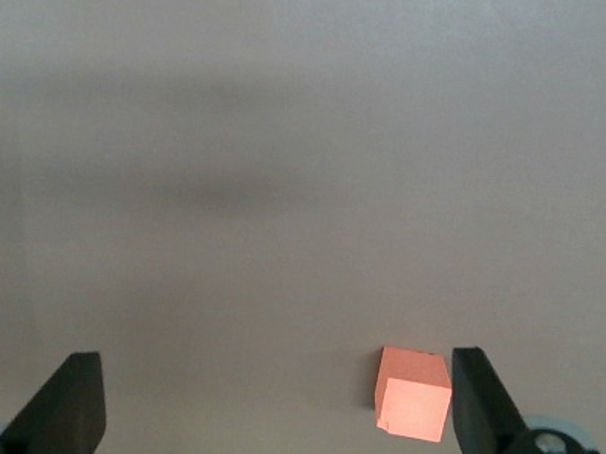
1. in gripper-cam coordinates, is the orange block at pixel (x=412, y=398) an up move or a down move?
Down.
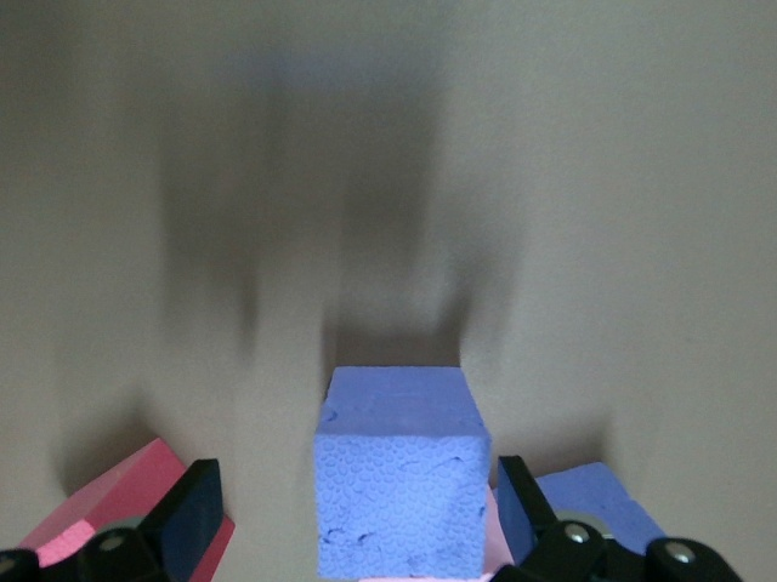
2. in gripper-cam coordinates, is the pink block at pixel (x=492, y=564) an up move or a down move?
Down.
